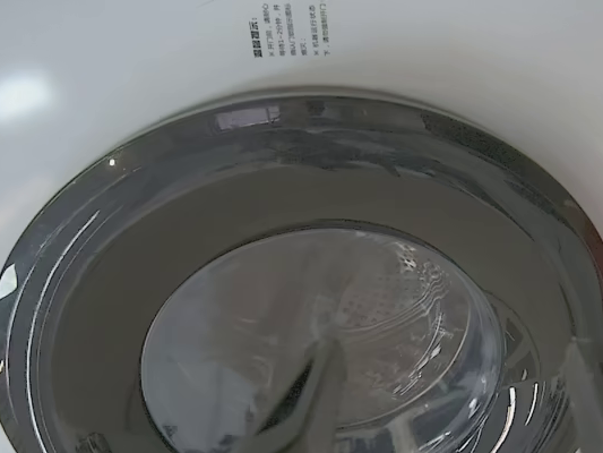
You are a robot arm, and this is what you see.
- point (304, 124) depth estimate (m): 0.38
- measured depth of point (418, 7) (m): 0.39
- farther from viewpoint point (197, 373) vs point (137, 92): point (197, 373)
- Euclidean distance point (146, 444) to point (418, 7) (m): 0.42
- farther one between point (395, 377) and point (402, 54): point (395, 377)
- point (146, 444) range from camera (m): 0.51
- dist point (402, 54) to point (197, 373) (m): 0.31
